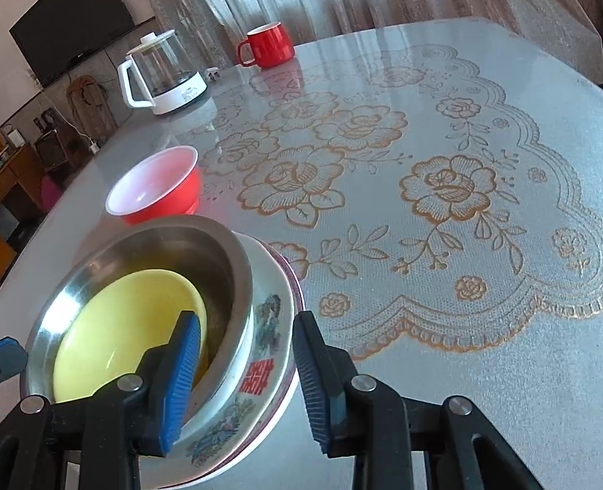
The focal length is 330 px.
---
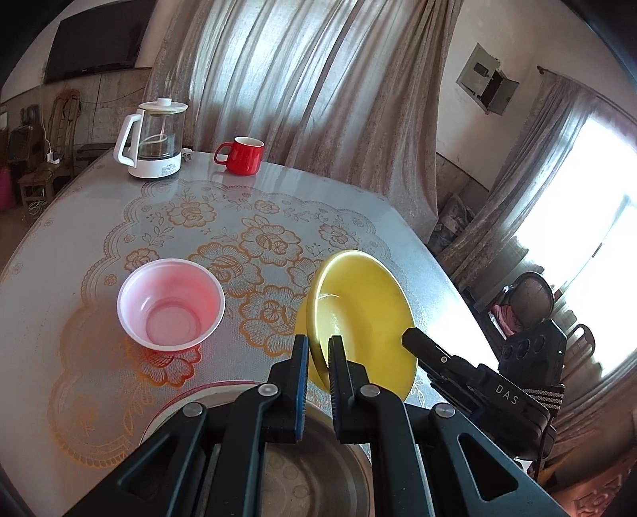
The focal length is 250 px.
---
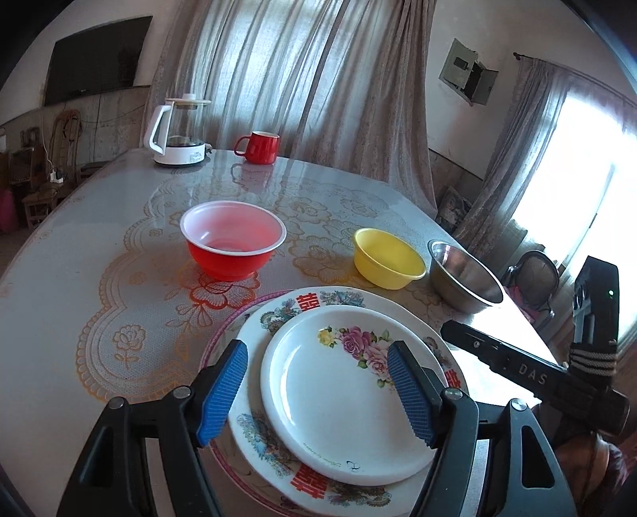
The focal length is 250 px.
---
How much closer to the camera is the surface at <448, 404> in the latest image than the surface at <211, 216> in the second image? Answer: 34.2 cm
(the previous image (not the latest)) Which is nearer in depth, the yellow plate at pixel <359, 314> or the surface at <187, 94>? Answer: the yellow plate at pixel <359, 314>
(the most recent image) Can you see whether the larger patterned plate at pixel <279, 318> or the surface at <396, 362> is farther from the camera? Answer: the larger patterned plate at pixel <279, 318>
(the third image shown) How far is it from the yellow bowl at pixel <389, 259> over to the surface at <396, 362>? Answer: around 29.5 cm
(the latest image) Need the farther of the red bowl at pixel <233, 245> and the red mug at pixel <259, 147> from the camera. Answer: the red mug
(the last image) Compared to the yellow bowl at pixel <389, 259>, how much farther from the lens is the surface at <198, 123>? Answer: around 6.1 cm
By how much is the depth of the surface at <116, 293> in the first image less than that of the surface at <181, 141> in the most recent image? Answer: 23.9 cm
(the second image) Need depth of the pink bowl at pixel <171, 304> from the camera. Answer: around 25.5 cm
